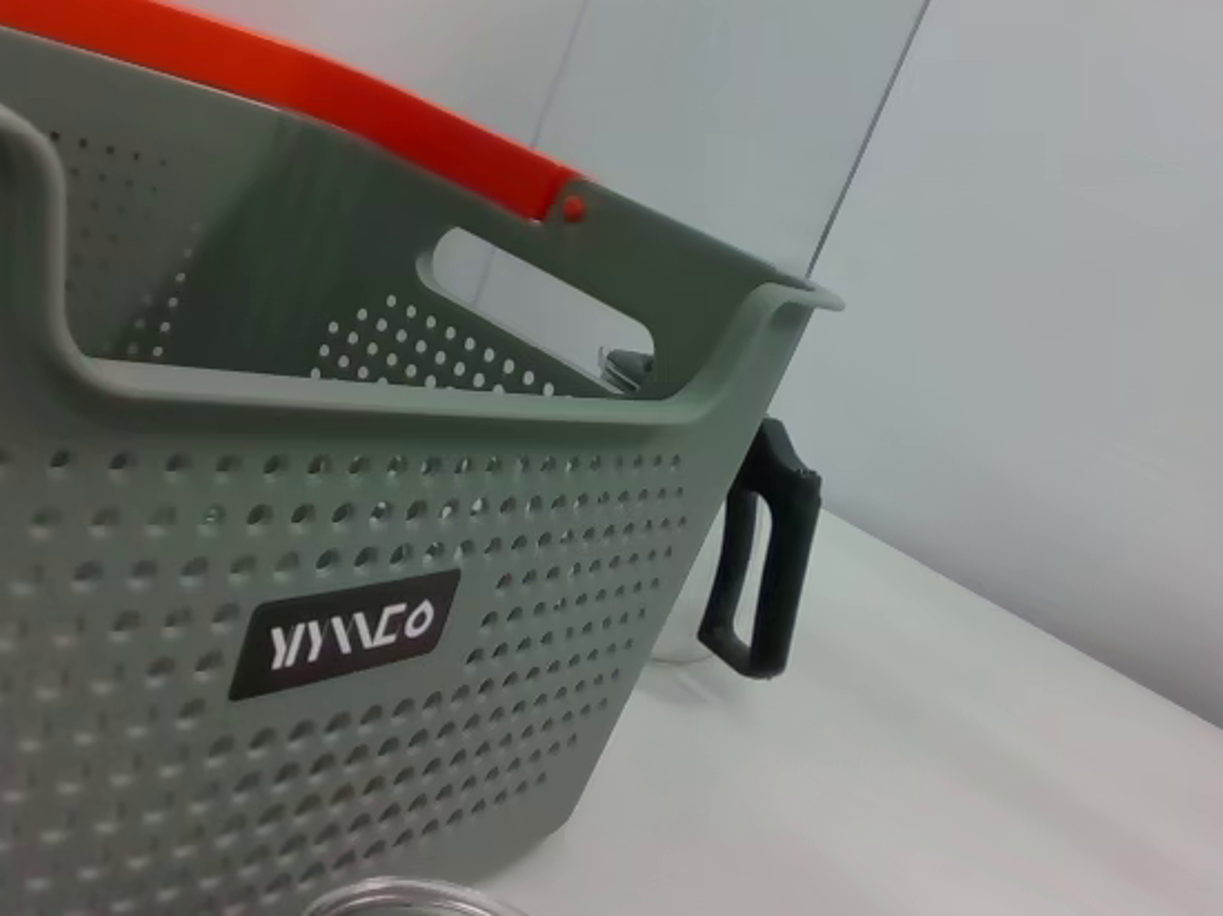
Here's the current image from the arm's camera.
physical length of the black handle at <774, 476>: 0.10 m
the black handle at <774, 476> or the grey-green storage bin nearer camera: the grey-green storage bin
